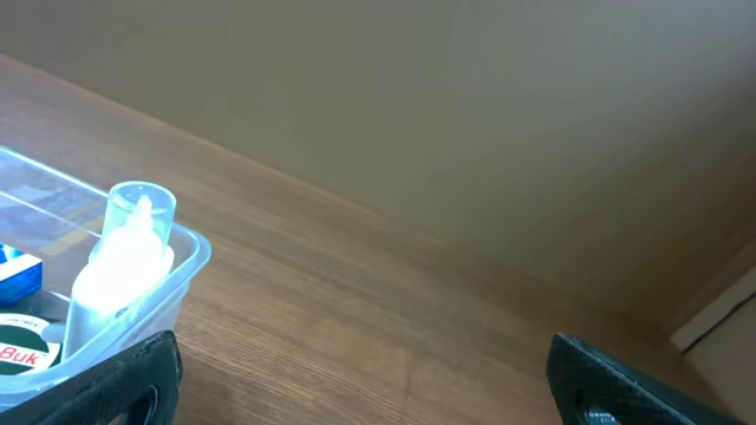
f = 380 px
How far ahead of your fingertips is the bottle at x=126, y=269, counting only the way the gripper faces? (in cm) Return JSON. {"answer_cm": 8.9}
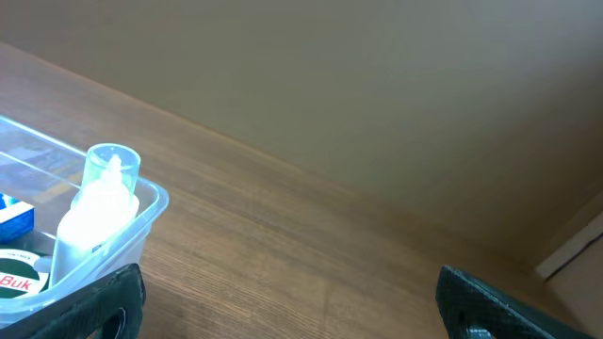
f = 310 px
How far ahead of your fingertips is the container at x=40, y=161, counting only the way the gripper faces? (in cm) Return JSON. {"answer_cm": 16.7}
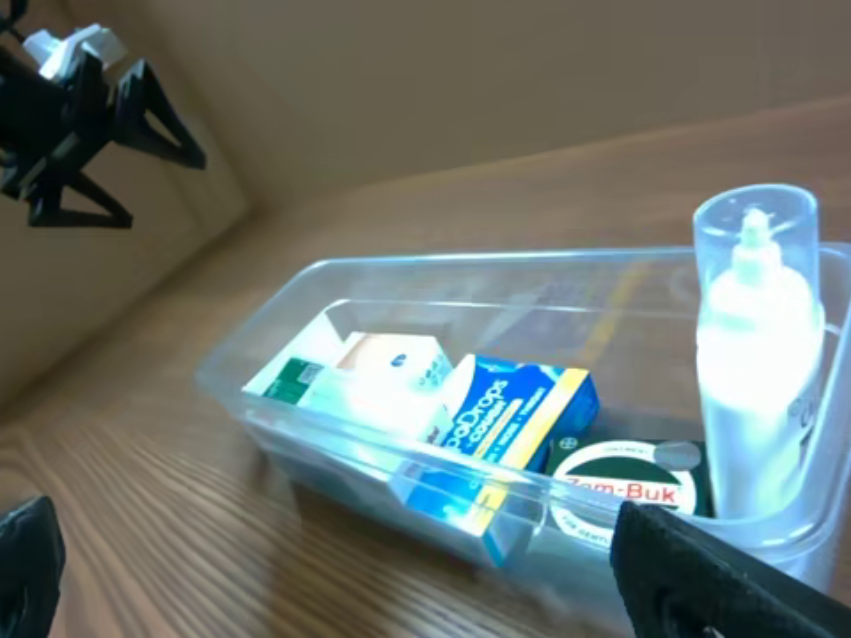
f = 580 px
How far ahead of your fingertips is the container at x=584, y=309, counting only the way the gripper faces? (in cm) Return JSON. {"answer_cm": 19.3}
